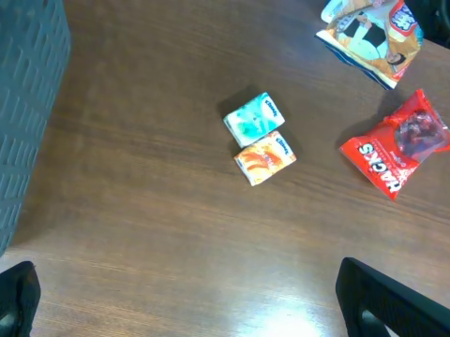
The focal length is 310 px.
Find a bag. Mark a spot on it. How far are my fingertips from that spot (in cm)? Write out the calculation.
Where the fingertips would meet: pixel (187, 277), depth ~ 9.5 cm
Bag: pixel (388, 153), depth ~ 47.0 cm
Forward = object depth - fingertip depth = 47.0 - 9.5 = 37.5 cm
Right of the fingertips ~ 30.9 cm
Down from the fingertips ~ -5.9 cm
Total distance = sqrt(forward**2 + right**2 + down**2) = sqrt(37.5**2 + 30.9**2 + (-5.9)**2) = 48.9 cm
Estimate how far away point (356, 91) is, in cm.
50.7
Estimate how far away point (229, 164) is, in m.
0.469
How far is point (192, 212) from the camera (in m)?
0.456
